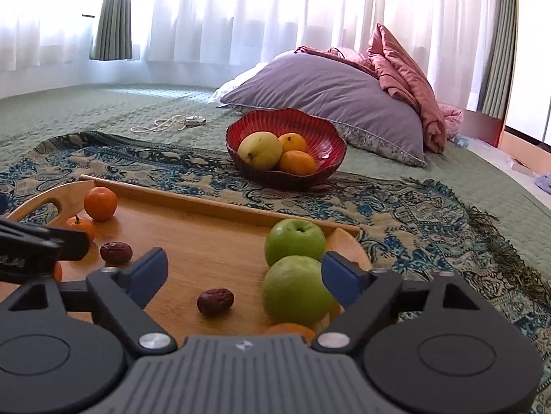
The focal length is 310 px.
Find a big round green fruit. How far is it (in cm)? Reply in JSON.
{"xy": [291, 237], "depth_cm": 25.8}
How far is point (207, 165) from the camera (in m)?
0.523
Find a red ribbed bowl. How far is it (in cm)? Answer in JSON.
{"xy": [327, 147], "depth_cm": 54.3}
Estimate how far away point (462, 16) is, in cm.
115.4
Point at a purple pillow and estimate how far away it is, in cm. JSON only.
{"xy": [321, 86], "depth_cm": 87.7}
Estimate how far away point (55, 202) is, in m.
0.309
